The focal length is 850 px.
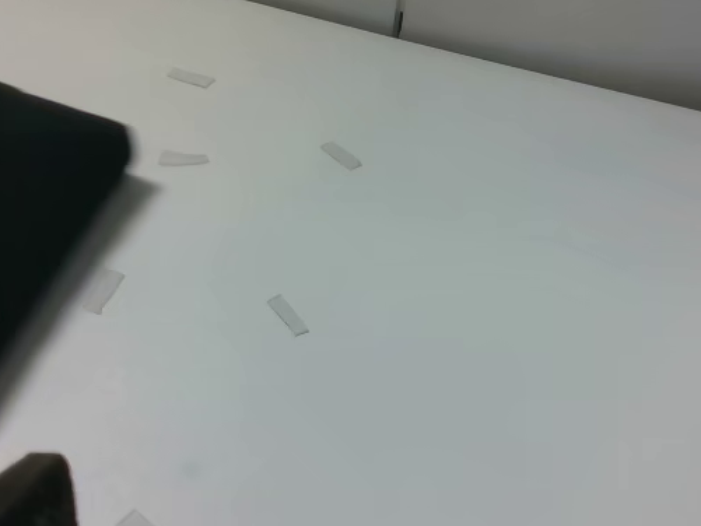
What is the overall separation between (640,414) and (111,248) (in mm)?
303

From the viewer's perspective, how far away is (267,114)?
591mm

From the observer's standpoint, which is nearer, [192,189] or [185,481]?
[185,481]

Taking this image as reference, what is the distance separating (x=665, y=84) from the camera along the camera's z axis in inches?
26.92

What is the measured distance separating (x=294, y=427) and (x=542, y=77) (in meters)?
0.379

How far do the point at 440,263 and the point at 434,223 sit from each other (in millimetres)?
35

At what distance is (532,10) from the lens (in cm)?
66.2

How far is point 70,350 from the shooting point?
16.91 inches

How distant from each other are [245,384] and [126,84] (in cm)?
27.1

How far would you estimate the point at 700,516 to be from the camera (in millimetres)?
413

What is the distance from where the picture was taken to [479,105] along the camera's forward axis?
633 millimetres

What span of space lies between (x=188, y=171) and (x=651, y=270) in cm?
29.6

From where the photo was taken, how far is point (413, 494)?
399 millimetres

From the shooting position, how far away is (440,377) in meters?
0.450

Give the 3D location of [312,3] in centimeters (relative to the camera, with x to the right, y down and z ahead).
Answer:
(-3.1, -21.2, 71.0)

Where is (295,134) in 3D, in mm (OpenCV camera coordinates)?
(-37, -86, 578)

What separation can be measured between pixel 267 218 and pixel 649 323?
9.28 inches

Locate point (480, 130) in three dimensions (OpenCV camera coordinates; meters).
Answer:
(0.093, -0.095, 0.611)

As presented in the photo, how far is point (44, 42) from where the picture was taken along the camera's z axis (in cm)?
62.2
